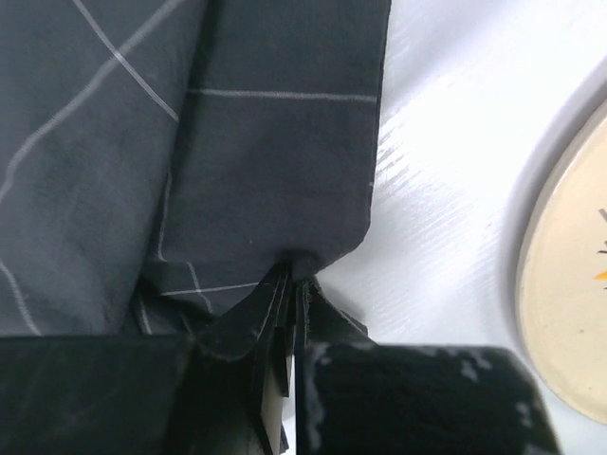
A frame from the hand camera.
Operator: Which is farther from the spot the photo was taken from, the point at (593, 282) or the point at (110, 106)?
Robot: point at (593, 282)
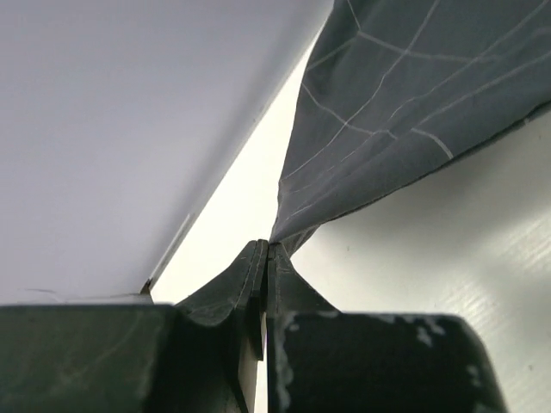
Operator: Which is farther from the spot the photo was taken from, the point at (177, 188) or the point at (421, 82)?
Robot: point at (177, 188)
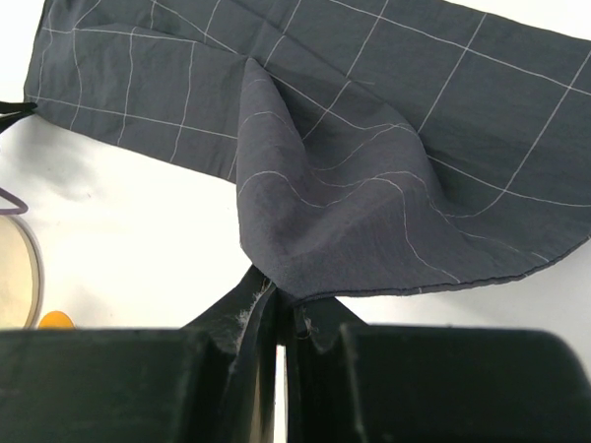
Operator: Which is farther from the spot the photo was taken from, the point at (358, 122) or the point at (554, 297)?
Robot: point at (358, 122)
